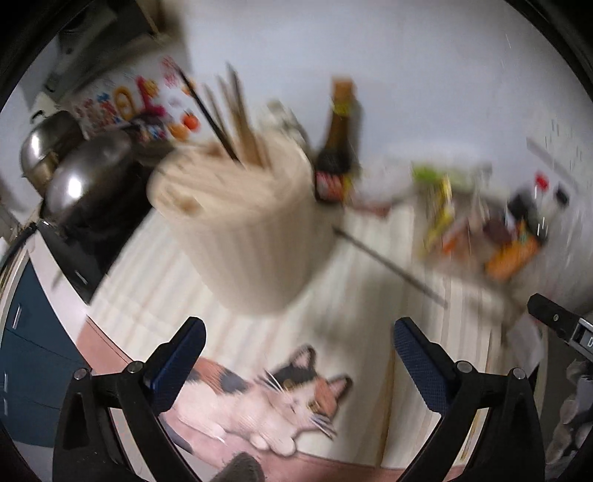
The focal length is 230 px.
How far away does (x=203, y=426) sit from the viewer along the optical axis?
222mm

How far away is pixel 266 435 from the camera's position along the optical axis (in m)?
0.222

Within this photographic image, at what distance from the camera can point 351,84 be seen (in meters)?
0.253

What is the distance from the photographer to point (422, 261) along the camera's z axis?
35.3cm

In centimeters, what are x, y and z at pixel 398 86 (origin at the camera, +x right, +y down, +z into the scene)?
(15.9, -26.2, 26.3)

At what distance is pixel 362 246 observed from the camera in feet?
1.258

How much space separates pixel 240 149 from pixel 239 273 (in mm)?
132

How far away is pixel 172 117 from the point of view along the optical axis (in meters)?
0.451

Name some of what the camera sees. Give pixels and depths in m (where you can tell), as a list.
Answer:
- utensil holder (245, 223): 0.161 m
- packets (497, 238)
- black chopstick (389, 266): 0.361 m
- sauce bottle (334, 148): 0.346 m

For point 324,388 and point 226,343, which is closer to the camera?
point 324,388

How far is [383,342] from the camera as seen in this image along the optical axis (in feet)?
0.962

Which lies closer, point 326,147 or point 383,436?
point 383,436

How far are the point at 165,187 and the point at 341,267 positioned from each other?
280 mm

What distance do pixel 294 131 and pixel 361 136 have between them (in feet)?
0.413

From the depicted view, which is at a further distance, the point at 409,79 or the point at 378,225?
the point at 378,225

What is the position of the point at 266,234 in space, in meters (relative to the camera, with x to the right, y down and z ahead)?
(-0.025, -0.014, 0.181)

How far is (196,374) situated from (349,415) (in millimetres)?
218

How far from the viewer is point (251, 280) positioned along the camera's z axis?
0.228 m
